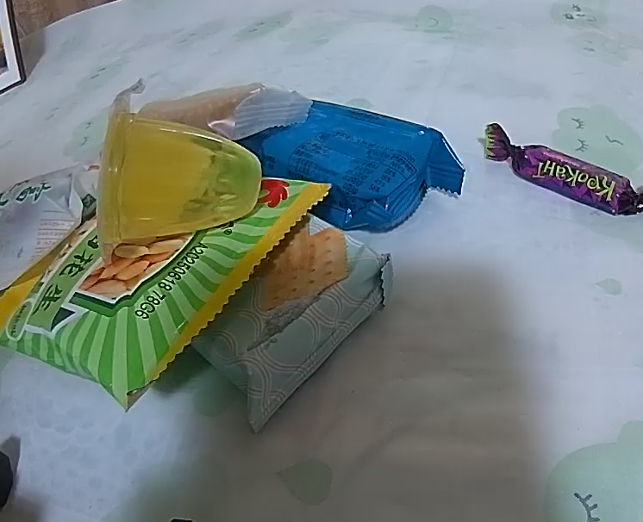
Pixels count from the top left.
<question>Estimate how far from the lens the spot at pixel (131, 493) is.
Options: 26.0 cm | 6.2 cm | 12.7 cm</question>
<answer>12.7 cm</answer>
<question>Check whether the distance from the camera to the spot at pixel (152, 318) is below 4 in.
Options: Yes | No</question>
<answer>No</answer>
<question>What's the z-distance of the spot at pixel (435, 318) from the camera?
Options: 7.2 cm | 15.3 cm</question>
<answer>15.3 cm</answer>
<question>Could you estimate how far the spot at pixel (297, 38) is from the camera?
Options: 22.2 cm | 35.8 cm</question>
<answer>35.8 cm</answer>
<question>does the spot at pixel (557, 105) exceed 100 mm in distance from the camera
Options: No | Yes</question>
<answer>Yes</answer>
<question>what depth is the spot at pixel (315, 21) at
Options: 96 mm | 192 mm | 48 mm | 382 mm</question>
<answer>382 mm</answer>
